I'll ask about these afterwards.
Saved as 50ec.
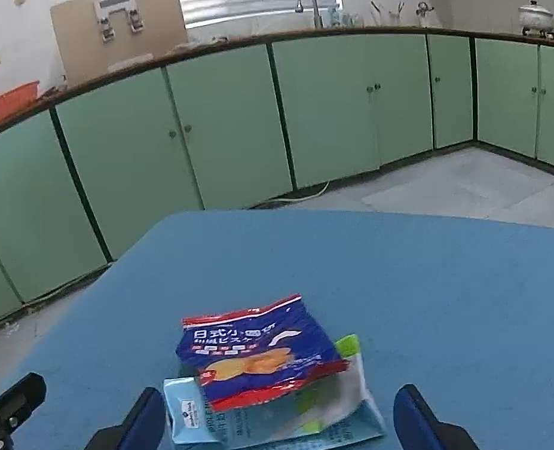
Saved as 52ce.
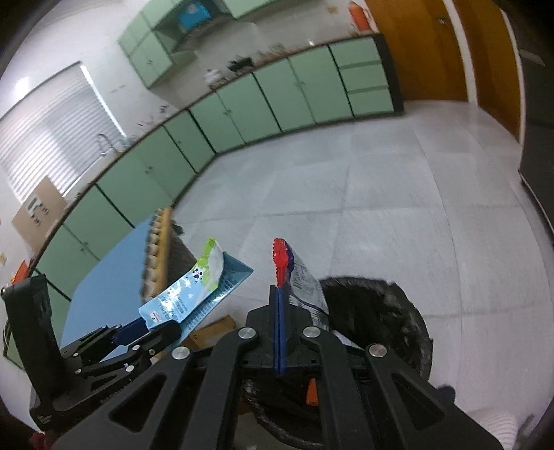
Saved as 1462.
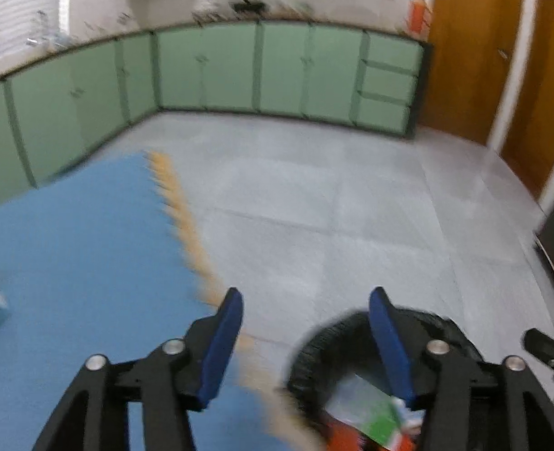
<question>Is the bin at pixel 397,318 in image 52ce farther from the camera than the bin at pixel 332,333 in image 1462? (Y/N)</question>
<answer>N</answer>
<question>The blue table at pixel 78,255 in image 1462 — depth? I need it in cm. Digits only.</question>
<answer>21.5</answer>
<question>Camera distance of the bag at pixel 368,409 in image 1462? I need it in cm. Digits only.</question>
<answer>41.9</answer>
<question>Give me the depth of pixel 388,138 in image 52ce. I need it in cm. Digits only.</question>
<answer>123.6</answer>
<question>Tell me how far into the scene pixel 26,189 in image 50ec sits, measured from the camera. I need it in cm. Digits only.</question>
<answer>114.7</answer>
